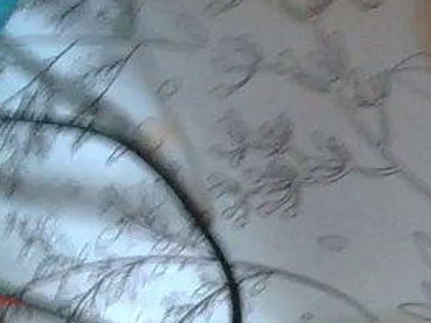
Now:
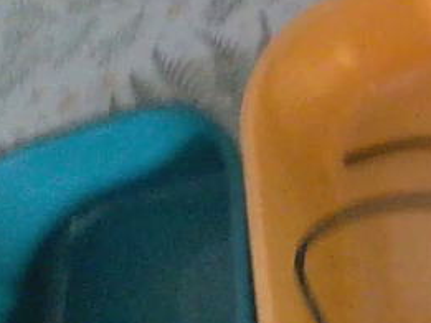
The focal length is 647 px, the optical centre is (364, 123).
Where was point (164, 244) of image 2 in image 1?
out of view
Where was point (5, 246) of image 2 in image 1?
out of view
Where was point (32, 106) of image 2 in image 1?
out of view
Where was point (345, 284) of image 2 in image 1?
out of view
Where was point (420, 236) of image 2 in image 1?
out of view
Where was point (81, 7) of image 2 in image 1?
out of view
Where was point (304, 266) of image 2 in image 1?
out of view
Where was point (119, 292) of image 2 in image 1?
out of view
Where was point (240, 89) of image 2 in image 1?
out of view
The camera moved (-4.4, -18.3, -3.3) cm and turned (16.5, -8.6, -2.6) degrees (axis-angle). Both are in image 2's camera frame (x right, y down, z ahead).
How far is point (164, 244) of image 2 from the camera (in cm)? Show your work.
Match in image 1: out of view, so can't triangulate
Depth by eye ≈ 32.3 cm
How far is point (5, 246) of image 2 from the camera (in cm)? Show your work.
Match in image 1: out of view, so can't triangulate
Depth by eye ≈ 31.7 cm
